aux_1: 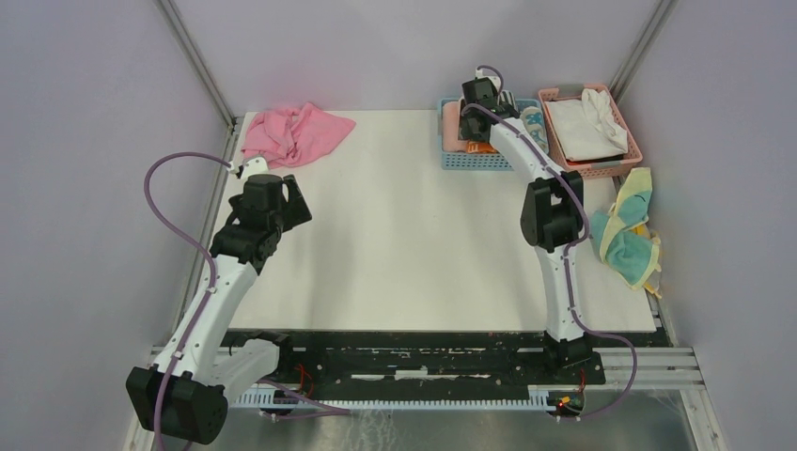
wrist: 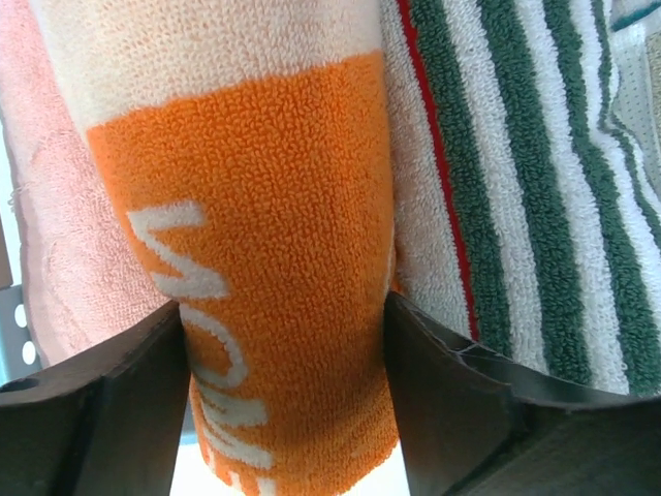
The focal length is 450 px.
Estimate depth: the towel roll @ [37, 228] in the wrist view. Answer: 5.9 inches
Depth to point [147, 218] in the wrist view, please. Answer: 4.0 inches
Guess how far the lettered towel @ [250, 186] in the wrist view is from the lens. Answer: 3.8 inches
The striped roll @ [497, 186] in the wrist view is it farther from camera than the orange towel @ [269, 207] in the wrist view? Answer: yes
